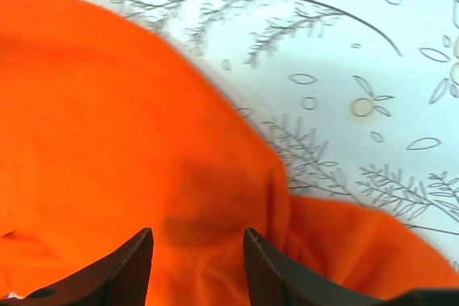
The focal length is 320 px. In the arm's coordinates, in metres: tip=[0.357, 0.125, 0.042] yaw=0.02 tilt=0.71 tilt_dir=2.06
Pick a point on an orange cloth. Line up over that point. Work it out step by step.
Orange cloth: at (85, 138)
Going straight down, the gripper lands at: (210, 223)
Error right in the image ~ -0.074 m
Error up in the image ~ 0.042 m
Image right, in the arm's axes = (cos(yaw), sin(yaw)) = (cos(0.02), sin(0.02)) = (1.000, 0.020)
Image up, in the arm's axes = (-sin(yaw), cos(yaw)) = (-0.020, 1.000)
Move = error right * image right + error up * image up = -0.074 * (1.000, 0.020) + 0.042 * (-0.020, 1.000) = (-0.075, 0.041) m
Goal = tip + move = (0.357, 0.125) + (-0.075, 0.041) = (0.282, 0.166) m
Distance to move = sqrt((-0.075)**2 + 0.041**2) = 0.085 m
Lined up before the move (within 0.02 m)? 0.085 >= 0.02, so no
